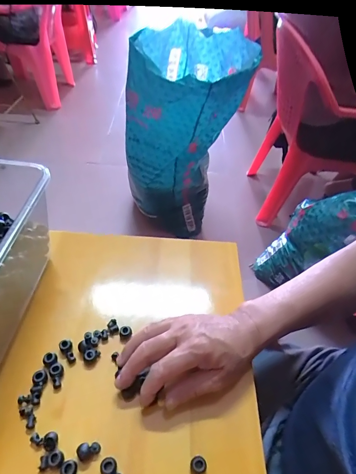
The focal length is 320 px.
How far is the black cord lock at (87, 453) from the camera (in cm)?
31.4
